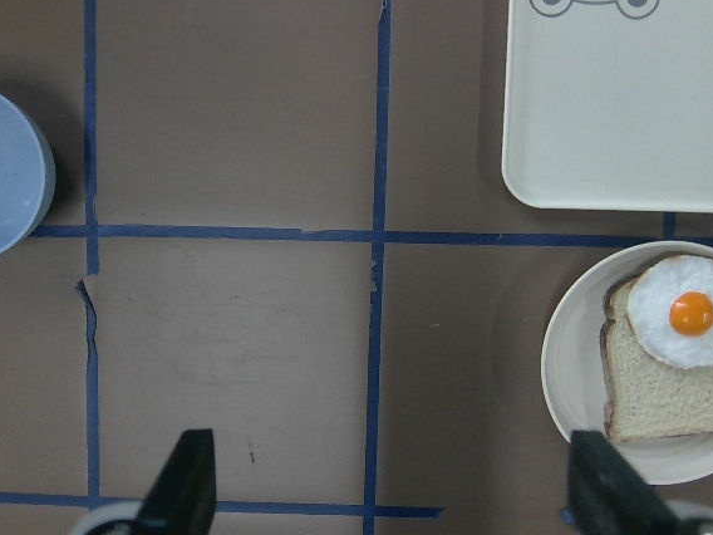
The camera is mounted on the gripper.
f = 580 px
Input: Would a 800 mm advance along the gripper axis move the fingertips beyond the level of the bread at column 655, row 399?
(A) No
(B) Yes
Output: (B)
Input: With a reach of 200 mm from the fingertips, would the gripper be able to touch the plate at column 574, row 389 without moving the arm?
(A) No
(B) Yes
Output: (A)
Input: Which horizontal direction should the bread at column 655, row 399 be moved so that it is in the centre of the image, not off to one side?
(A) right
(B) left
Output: (B)
